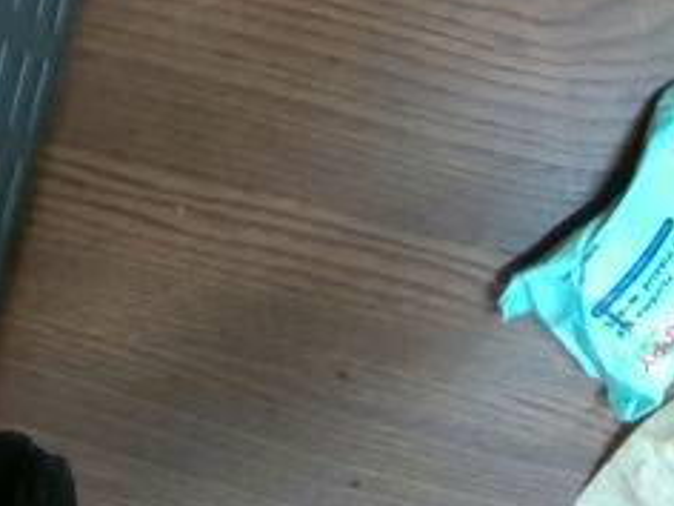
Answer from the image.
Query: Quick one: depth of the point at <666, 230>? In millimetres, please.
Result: 338 millimeters.
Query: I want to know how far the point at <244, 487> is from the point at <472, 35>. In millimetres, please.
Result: 205 millimeters.
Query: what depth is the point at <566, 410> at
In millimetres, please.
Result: 379 millimeters.
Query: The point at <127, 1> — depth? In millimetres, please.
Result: 388 millimeters.
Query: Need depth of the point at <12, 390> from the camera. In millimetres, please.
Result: 404 millimeters.
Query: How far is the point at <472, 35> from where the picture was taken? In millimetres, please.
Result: 373 millimeters.
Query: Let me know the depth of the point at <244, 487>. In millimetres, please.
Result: 397 millimeters.
